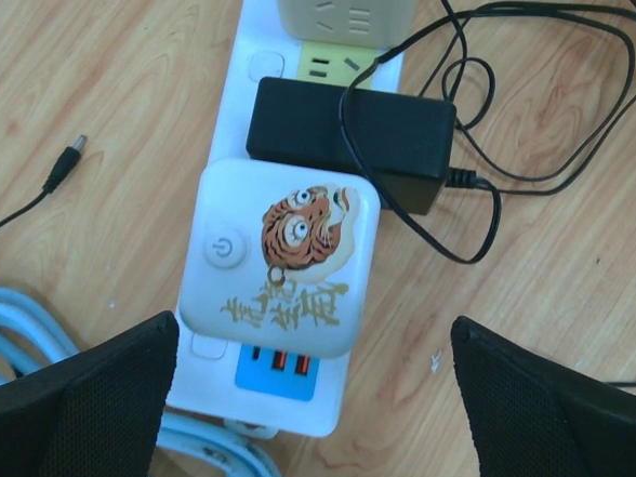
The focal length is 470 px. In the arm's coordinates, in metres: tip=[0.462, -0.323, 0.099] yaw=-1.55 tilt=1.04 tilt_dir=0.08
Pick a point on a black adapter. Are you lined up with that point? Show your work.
Black adapter: at (350, 135)
Going straight down, the gripper lands at: (312, 322)
Offset right in the image ~ 0.013 m
Offset up in the image ~ 0.056 m
Image right, in the arm's axes = (cos(yaw), sin(yaw)) = (cos(-1.55), sin(-1.55)) = (0.021, -1.000)
Image up, in the arm's axes = (-sin(yaw), cos(yaw)) = (1.000, 0.021)
Move = offset right * image right + offset up * image up = 0.013 * (0.021, -1.000) + 0.056 * (1.000, 0.021) = (0.056, -0.012) m
Target = tip + move = (0.462, -0.323) + (0.056, -0.012) = (0.518, -0.335) m
Length of the move = sqrt(0.056**2 + (-0.012)**2) = 0.057 m
Lined up (within 0.02 m)? 0.057 >= 0.02, so no
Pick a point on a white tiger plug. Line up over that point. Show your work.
White tiger plug: at (280, 254)
Going straight down, the gripper lands at: (312, 322)
Offset right in the image ~ -0.009 m
Offset up in the image ~ 0.019 m
Image right, in the arm's axes = (cos(yaw), sin(yaw)) = (cos(-1.55), sin(-1.55)) = (0.021, -1.000)
Image up, in the arm's axes = (-sin(yaw), cos(yaw)) = (1.000, 0.021)
Move = offset right * image right + offset up * image up = -0.009 * (0.021, -1.000) + 0.019 * (1.000, 0.021) = (0.019, 0.009) m
Target = tip + move = (0.462, -0.323) + (0.019, 0.009) = (0.481, -0.314) m
Length of the move = sqrt(0.019**2 + 0.009**2) = 0.021 m
Lined up already (within 0.02 m)? 0.021 >= 0.02, so no
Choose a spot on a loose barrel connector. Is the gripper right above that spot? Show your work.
Loose barrel connector: at (69, 162)
Going straight down, the gripper lands at: (312, 322)
Offset right in the image ~ -0.134 m
Offset up in the image ~ 0.083 m
Image right, in the arm's axes = (cos(yaw), sin(yaw)) = (cos(-1.55), sin(-1.55)) = (0.021, -1.000)
Image up, in the arm's axes = (-sin(yaw), cos(yaw)) = (1.000, 0.021)
Move = offset right * image right + offset up * image up = -0.134 * (0.021, -1.000) + 0.083 * (1.000, 0.021) = (0.080, 0.136) m
Target = tip + move = (0.462, -0.323) + (0.080, 0.136) = (0.542, -0.187) m
Length of the move = sqrt(0.080**2 + 0.136**2) = 0.158 m
Lined up (within 0.02 m)? 0.158 >= 0.02, so no
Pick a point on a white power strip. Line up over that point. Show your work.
White power strip: at (228, 119)
Going straight down, the gripper lands at: (312, 322)
Offset right in the image ~ -0.045 m
Offset up in the image ~ 0.093 m
Image right, in the arm's axes = (cos(yaw), sin(yaw)) = (cos(-1.55), sin(-1.55)) = (0.021, -1.000)
Image up, in the arm's axes = (-sin(yaw), cos(yaw)) = (1.000, 0.021)
Move = offset right * image right + offset up * image up = -0.045 * (0.021, -1.000) + 0.093 * (1.000, 0.021) = (0.092, 0.047) m
Target = tip + move = (0.462, -0.323) + (0.092, 0.047) = (0.554, -0.276) m
Length of the move = sqrt(0.092**2 + 0.047**2) = 0.103 m
Lined up already (within 0.02 m)? 0.103 >= 0.02, so no
